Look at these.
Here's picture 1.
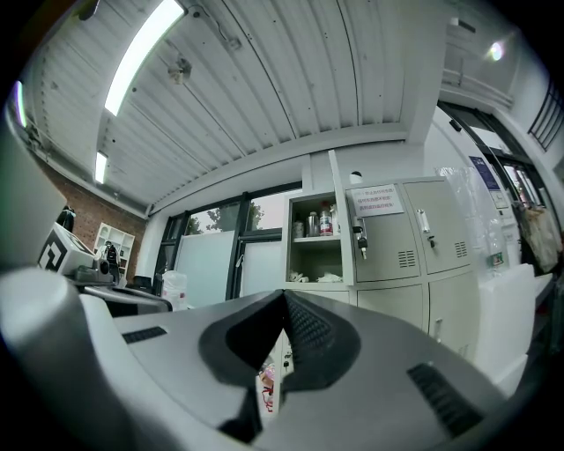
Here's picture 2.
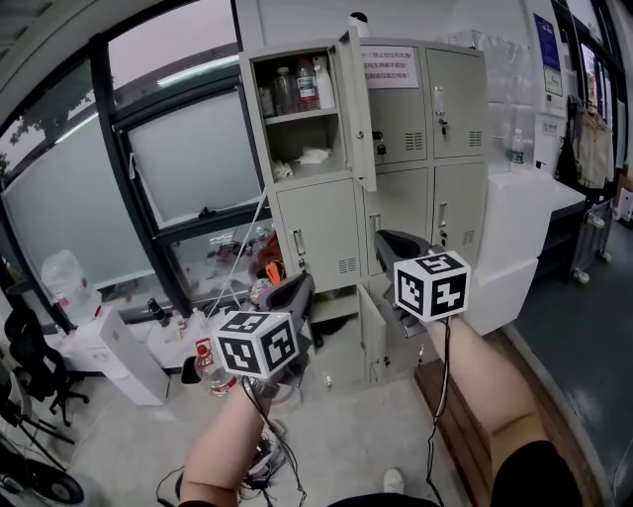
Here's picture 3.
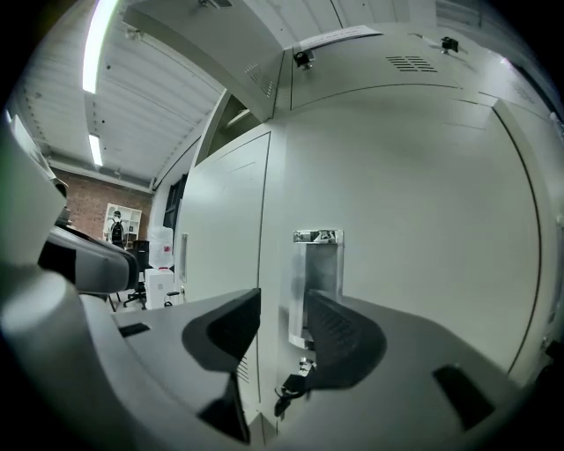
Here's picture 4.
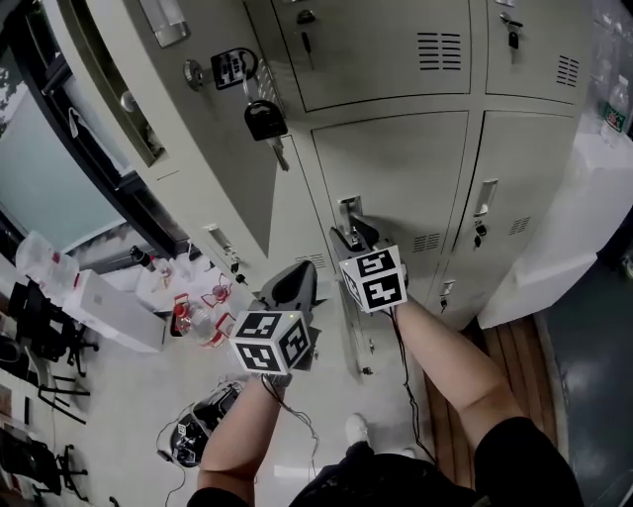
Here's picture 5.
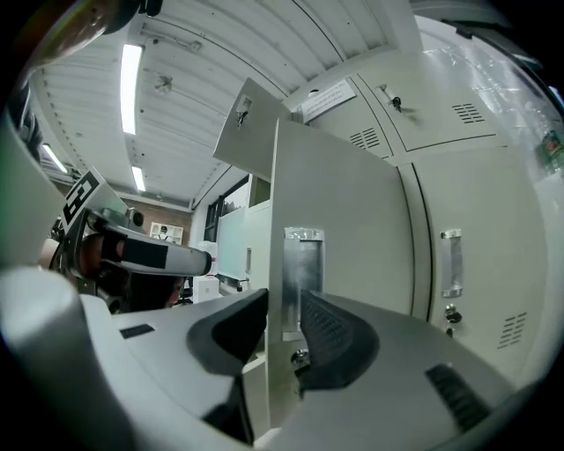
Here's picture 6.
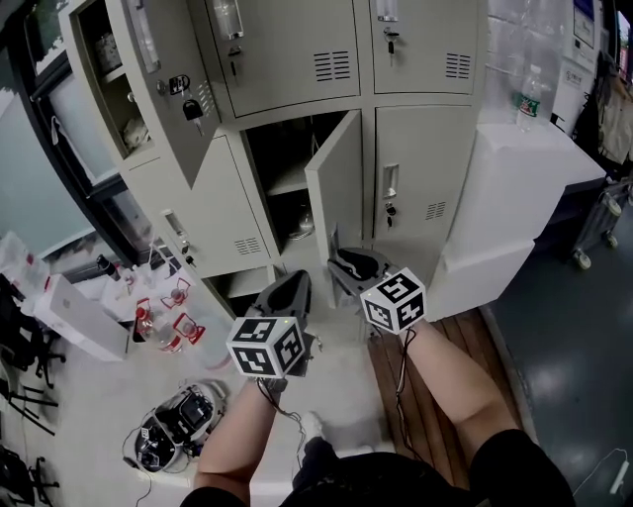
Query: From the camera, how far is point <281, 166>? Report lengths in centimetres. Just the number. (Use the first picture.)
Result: 154
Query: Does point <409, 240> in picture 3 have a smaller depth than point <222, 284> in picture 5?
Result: yes
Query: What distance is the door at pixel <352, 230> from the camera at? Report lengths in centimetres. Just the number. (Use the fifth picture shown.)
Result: 13
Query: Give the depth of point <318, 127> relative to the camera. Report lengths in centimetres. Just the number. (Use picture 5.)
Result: 38
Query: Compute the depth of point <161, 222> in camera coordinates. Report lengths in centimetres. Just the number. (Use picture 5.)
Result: 350
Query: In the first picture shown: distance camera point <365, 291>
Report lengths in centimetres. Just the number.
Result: 43
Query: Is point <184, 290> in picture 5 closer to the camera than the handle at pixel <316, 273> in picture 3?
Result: no
